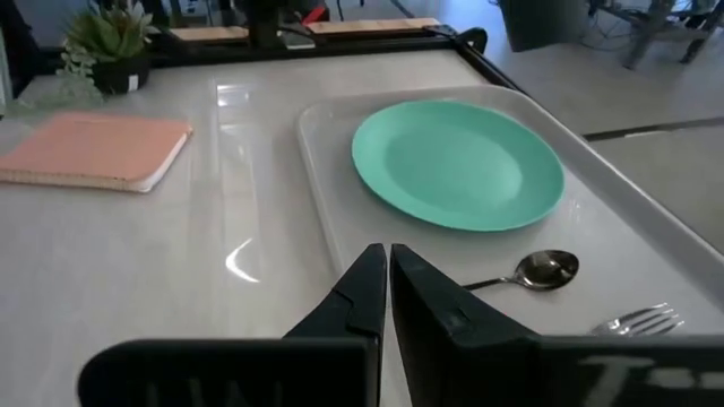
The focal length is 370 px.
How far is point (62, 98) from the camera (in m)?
0.50
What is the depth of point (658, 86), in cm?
247.2
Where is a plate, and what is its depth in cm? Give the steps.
Pixel: (448, 158)
Opposite edges: (352, 144), (564, 187)
Size in pixels = √((564 - 352)² + (187 - 144)²) = 216 px
Real size ≈ 24.1 cm
Depth = focal length · real size / size in pixels = 370 · 24.1 / 216 = 41.3 cm
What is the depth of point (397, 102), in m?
0.53
